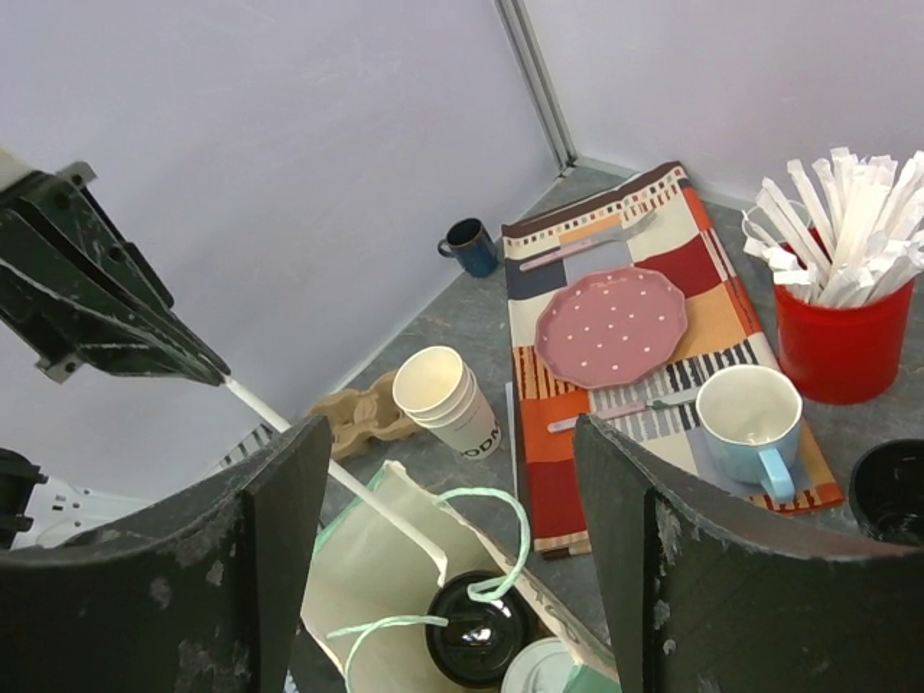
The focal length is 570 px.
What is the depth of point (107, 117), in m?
0.648
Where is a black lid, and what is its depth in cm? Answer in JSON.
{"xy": [485, 628], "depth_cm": 45.5}
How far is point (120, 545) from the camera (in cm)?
6.9
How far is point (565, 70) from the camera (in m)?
0.894
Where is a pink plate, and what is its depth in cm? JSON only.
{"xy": [614, 325], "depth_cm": 73.6}
